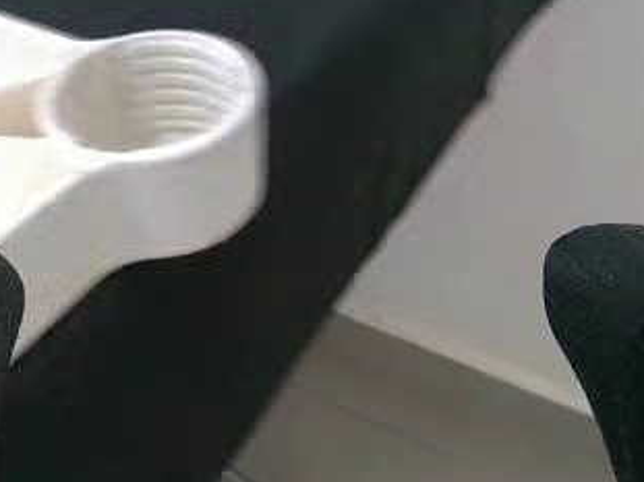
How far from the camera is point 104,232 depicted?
0.599 feet

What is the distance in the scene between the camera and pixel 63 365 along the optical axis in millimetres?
200

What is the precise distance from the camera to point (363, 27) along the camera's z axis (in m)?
0.31

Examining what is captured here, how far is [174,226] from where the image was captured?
194 mm

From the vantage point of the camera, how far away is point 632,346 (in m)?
0.09

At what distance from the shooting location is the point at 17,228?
0.17 meters

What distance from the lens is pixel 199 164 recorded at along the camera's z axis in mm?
188
